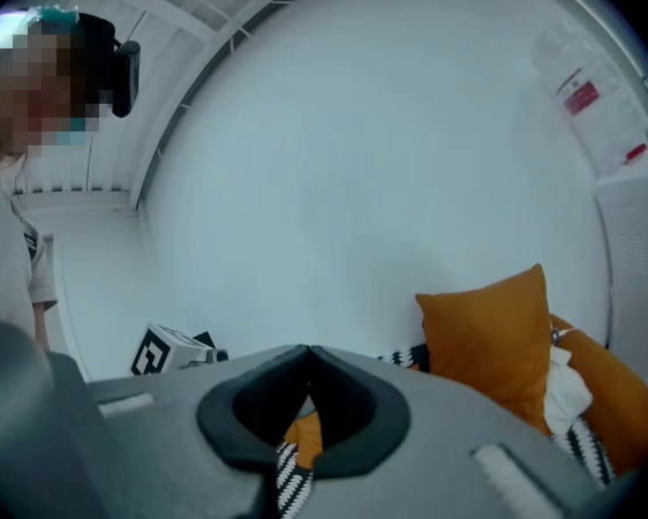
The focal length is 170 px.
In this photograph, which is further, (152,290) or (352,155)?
(152,290)

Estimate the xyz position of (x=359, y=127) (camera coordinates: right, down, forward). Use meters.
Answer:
(0.142, -0.498, 0.563)

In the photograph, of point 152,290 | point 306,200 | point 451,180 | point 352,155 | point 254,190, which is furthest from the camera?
point 152,290

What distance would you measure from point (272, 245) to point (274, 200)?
8.11 inches

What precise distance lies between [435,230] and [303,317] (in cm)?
62.9

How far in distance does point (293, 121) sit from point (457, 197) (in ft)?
2.378

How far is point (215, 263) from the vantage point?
954 millimetres

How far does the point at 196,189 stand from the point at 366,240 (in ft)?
3.748

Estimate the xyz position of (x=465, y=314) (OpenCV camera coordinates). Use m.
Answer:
(0.394, 0.150, 0.405)

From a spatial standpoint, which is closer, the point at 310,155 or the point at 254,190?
the point at 310,155

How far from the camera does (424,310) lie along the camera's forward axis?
50.7 cm

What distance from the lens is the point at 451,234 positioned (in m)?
0.508

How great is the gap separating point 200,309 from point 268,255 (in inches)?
33.46

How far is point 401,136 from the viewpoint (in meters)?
0.517

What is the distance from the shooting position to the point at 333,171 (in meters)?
0.626

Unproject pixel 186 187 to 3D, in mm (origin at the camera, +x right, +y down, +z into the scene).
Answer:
(-1013, -544, 1007)

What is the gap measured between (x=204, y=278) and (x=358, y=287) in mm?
1010

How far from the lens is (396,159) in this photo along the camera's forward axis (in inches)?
21.24

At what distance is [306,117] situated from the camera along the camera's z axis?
62.7cm

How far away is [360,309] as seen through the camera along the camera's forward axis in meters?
0.657

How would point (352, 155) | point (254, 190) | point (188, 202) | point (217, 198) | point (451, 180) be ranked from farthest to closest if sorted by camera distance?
point (188, 202) → point (217, 198) → point (254, 190) → point (352, 155) → point (451, 180)

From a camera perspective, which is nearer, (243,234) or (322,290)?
(322,290)

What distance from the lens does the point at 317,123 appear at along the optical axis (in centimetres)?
61.6
